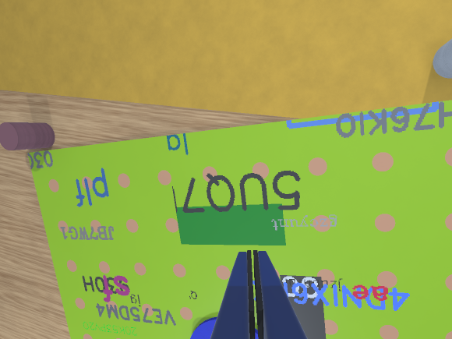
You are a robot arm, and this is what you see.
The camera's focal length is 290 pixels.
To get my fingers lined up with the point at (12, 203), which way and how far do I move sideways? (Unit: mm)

left by 265 mm

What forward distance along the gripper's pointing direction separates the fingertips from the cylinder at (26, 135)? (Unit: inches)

6.0 in

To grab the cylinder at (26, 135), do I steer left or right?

left

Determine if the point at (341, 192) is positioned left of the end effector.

nope

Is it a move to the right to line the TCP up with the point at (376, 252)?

yep

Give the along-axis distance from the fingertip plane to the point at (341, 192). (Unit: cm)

8.7 cm

